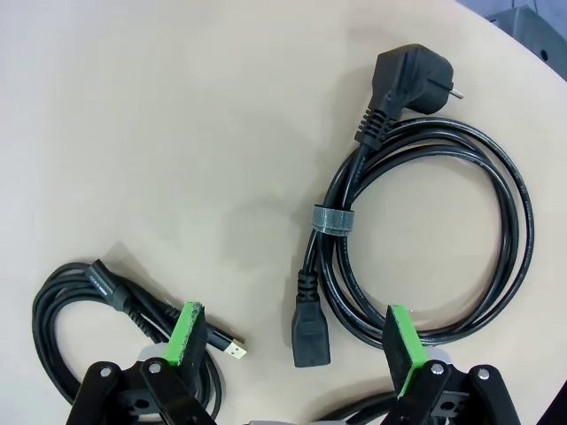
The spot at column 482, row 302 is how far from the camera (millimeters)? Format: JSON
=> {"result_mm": 193}
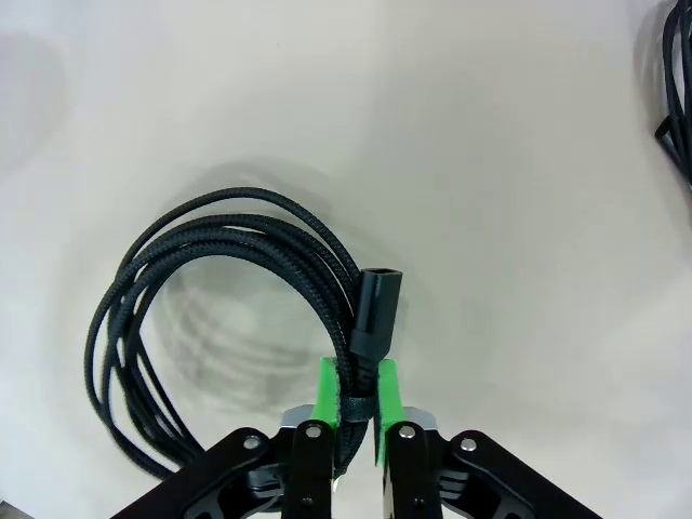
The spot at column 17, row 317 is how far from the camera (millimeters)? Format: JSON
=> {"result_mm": 206}
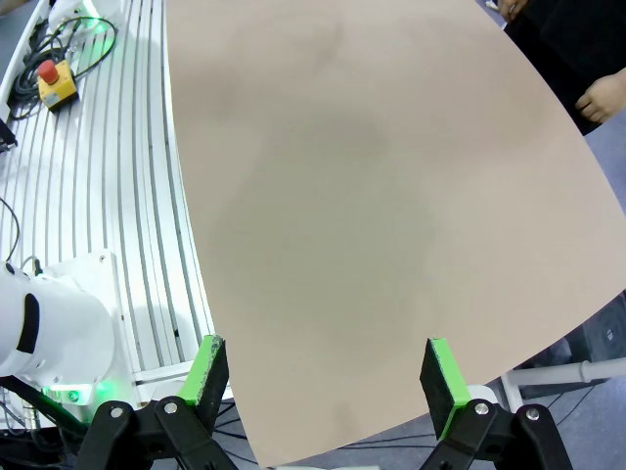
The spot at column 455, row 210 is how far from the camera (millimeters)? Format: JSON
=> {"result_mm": 372}
